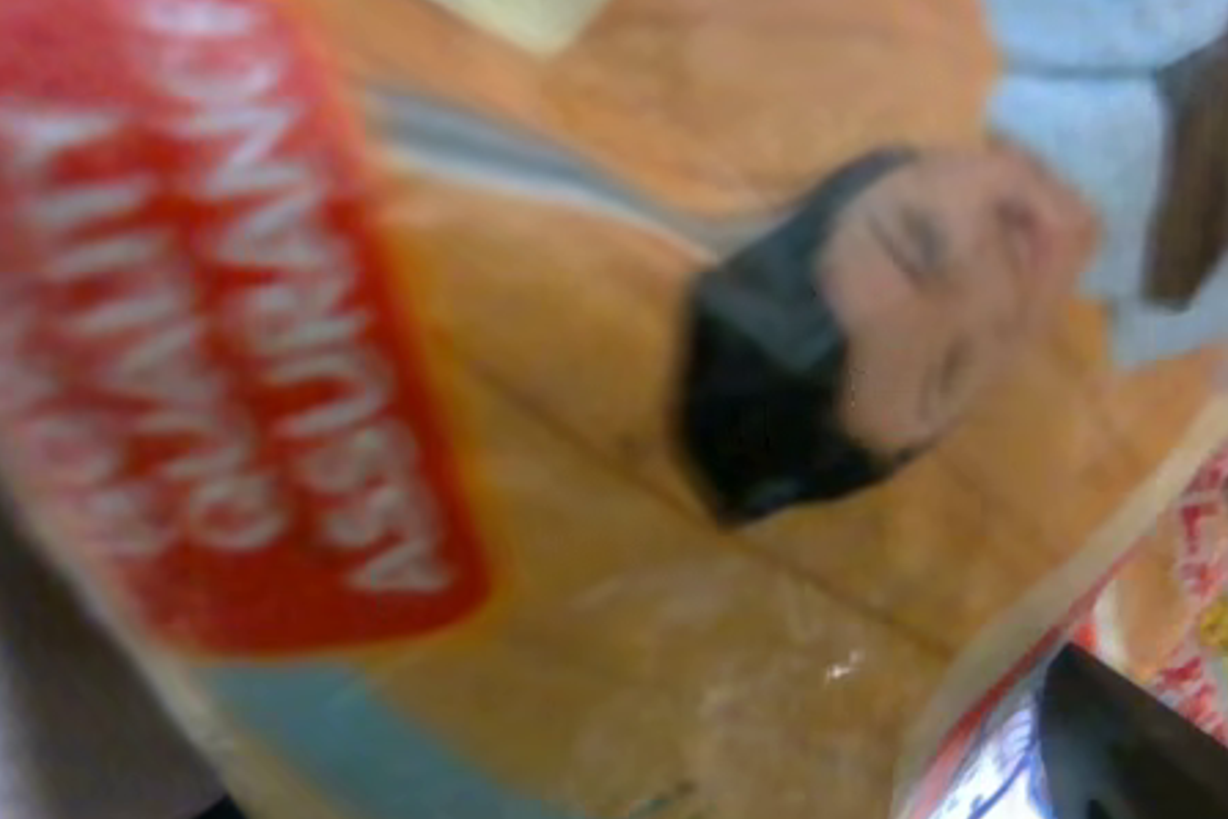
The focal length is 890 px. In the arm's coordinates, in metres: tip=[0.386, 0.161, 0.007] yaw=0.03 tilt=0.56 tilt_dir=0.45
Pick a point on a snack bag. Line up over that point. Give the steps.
Snack bag: pixel (476, 289)
Where the gripper would land: (632, 663)
Gap right in the image ≈ -0.023 m
Gap up in the image ≈ 0.048 m
Image right, in the arm's axes = (cos(yaw), sin(yaw)) = (cos(0.03), sin(0.03)) = (1.000, 0.030)
Image up, in the arm's axes = (-sin(yaw), cos(yaw)) = (-0.030, 1.000)
Move = gap right · image right + gap up · image up = -0.023 · (1.000, 0.030) + 0.048 · (-0.030, 1.000) = (-0.024, 0.047) m
Target = tip + move = (0.386, 0.161) + (-0.024, 0.047) = (0.362, 0.208) m
Length of the move = √((-0.024)² + 0.047²) = 0.053 m
Lined up already (within 0.02 m)? 0.053 ≥ 0.02, so no
